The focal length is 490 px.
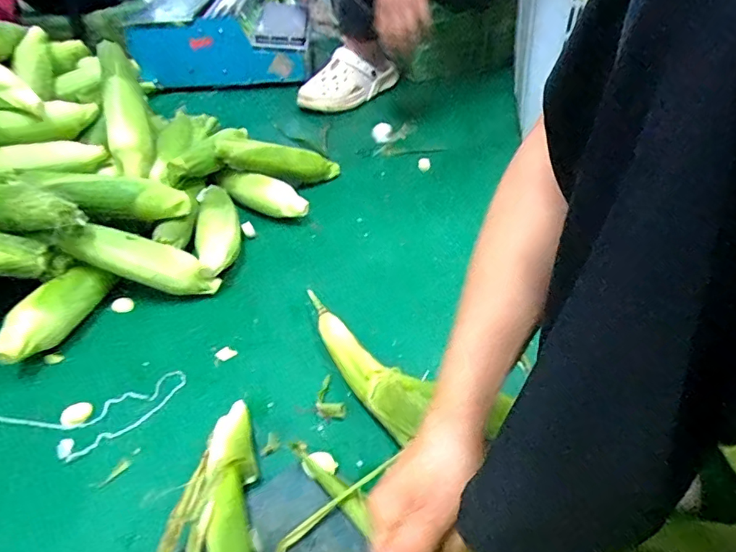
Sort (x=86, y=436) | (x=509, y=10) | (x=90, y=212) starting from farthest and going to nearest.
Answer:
(x=509, y=10)
(x=90, y=212)
(x=86, y=436)

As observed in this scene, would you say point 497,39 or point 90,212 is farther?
point 497,39

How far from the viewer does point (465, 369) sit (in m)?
0.321

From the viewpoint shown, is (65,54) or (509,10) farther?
(509,10)

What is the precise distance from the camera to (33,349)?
21.76 inches

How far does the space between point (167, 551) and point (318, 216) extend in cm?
53.1

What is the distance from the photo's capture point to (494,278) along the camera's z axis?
33.3 centimetres

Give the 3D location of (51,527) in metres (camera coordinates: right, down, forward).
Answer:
(-0.280, 0.223, 0.431)

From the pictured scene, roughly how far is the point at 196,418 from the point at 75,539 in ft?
0.461

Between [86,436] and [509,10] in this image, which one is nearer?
[86,436]

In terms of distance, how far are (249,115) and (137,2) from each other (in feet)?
2.043

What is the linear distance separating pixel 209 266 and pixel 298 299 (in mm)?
124

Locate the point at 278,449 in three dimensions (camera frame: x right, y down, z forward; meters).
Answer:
(-0.087, 0.170, 0.477)

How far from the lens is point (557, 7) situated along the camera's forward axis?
2.581ft

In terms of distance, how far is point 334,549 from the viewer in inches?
15.30

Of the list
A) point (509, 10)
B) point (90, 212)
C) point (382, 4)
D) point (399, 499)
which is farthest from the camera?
point (509, 10)

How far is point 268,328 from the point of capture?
0.613 meters

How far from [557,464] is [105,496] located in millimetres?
401

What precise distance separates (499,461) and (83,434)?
1.398 ft

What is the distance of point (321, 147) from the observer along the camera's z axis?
0.990 metres

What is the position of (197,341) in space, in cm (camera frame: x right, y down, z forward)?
(-20.8, 8.0, 59.5)

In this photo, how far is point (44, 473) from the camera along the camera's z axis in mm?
465

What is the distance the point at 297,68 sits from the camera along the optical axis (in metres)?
1.302
